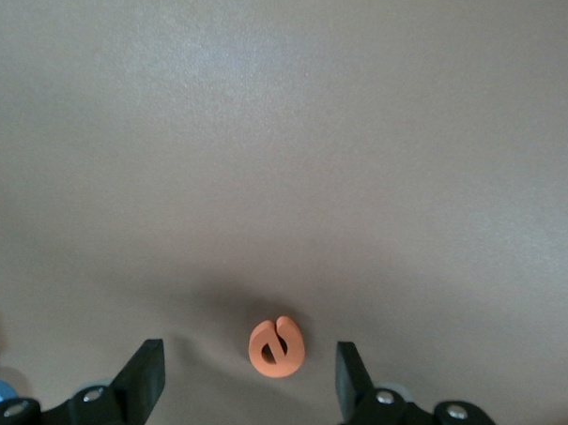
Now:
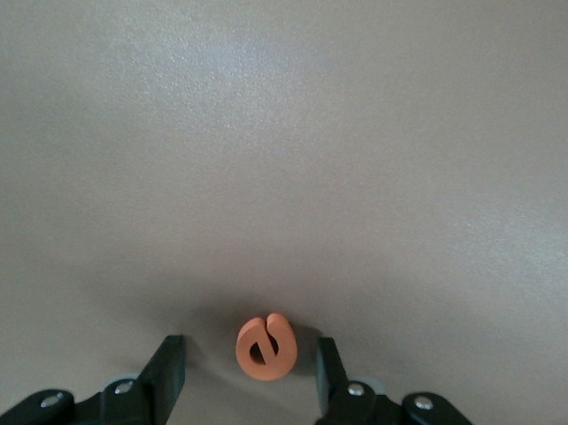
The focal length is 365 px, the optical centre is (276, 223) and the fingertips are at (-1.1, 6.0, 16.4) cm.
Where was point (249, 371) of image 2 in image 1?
[261, 369]
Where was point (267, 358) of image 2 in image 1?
[277, 357]
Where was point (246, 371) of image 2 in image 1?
[258, 369]
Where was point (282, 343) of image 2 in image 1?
[290, 344]
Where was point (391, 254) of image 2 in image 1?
[395, 248]
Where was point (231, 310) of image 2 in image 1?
[240, 301]
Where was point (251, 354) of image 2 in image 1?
[263, 353]
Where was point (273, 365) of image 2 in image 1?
[283, 363]
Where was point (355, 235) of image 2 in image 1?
[359, 231]
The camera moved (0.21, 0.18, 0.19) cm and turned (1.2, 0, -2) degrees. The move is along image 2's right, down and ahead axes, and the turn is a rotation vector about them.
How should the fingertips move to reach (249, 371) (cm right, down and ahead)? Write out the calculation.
Match in image 1: (261, 369)
Lens distortion: small
Without the rotation = (261, 369) rotated by (-1.2, 0, 2) degrees = (256, 377)
Disparity in x = 256 − 249 = 7 px, too small to triangulate
Depth ≈ 15.3 cm
Right of the camera = (x − centre x) × depth ÷ focal length = (249 − 276) × 15.3 ÷ 365 = -1.1 cm
Down from the camera = (y − centre y) × depth ÷ focal length = (371 − 223) × 15.3 ÷ 365 = 6.2 cm
Offset = (right, down, depth) − fingertips = (-1.1, 6.2, 15.3) − (-1.1, 6.0, 16.4) = (0.0, 0.2, -1.1) cm
Between the fingers? yes
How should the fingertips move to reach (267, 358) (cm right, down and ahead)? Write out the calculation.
Match in image 1: (277, 357)
Lens distortion: small
Without the rotation = (277, 357) rotated by (-1.2, 0, 2) degrees = (272, 366)
Disparity in y = 366 − 358 = 8 px, too small to triangulate
Depth ≈ 15.2 cm
Right of the camera = (x − centre x) × depth ÷ focal length = (267 − 276) × 15.2 ÷ 365 = -0.4 cm
Down from the camera = (y − centre y) × depth ÷ focal length = (358 − 223) × 15.2 ÷ 365 = 5.6 cm
Offset = (right, down, depth) − fingertips = (-0.4, 5.6, 15.2) − (-1.1, 6.0, 16.4) = (0.7, -0.4, -1.2) cm
Between the fingers? yes
